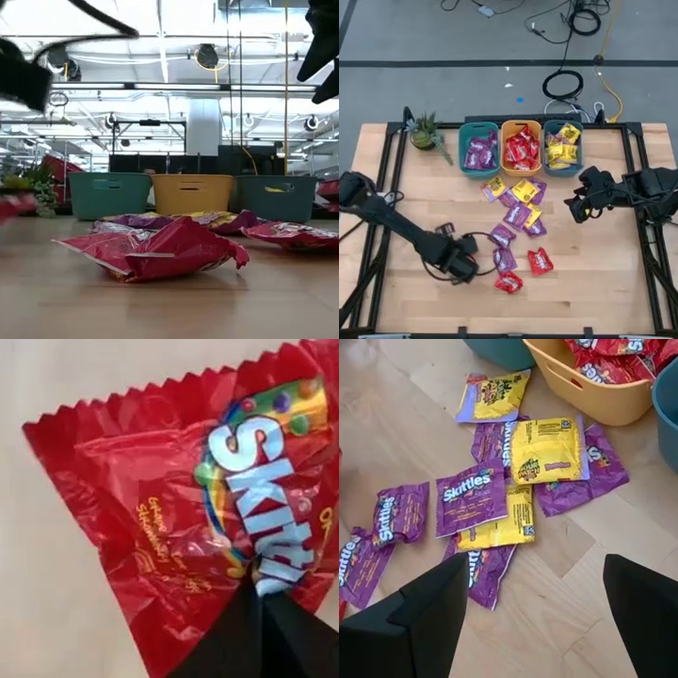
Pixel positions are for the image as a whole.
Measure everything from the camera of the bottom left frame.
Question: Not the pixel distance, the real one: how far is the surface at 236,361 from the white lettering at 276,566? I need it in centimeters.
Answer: 6.0 cm

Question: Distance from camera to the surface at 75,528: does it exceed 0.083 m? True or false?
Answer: True

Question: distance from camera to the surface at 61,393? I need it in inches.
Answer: 5.4 in

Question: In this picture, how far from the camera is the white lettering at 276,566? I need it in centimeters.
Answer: 10.0 cm

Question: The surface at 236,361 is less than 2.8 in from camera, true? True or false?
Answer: False

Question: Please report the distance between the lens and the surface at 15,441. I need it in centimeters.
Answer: 14.4 cm

